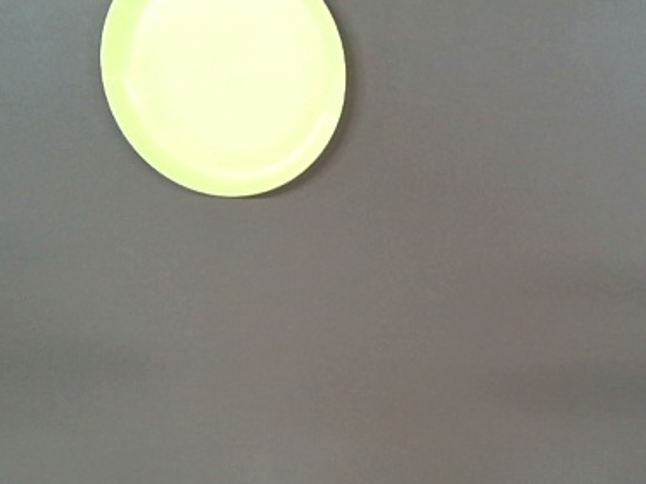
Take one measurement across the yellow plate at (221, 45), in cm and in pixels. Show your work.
Physical size: about 18.7 cm
Edges: (102, 67), (344, 67)
Size in pixels = 344 - 102 = 242 px
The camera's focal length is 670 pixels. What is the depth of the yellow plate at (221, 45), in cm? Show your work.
Depth = focal length * physical size / size in pixels = 670 * 18.7 / 242 = 51.8 cm
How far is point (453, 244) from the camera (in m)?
0.568
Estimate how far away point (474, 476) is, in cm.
64.0
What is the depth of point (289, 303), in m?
0.583
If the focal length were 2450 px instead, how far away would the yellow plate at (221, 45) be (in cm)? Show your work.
Depth = focal length * physical size / size in pixels = 2450 * 18.7 / 242 = 189.3 cm
